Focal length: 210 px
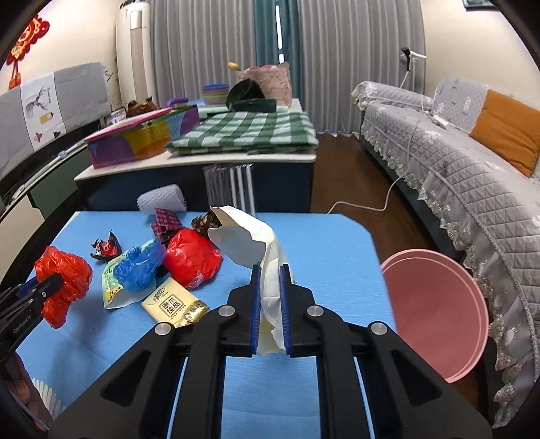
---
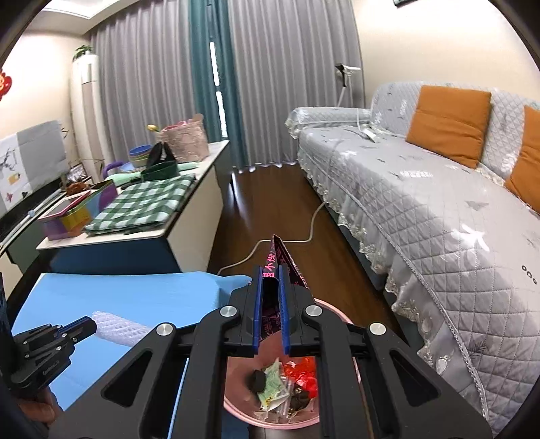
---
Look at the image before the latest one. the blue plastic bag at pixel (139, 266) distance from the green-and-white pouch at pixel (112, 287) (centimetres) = 10.1
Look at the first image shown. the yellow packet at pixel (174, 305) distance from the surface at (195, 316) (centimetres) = 2.9
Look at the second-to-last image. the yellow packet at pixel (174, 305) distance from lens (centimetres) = 19.0
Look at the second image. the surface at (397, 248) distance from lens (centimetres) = 44.6
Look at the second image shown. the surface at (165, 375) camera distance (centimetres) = 4.8
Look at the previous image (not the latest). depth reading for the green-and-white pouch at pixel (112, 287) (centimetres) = 22.0
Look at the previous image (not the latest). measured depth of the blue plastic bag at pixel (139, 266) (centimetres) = 18.7
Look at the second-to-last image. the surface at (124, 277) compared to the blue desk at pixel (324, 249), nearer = surface at (124, 277)
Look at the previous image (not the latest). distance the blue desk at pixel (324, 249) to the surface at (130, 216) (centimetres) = 38.4
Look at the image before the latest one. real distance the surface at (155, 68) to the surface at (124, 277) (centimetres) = 241.7
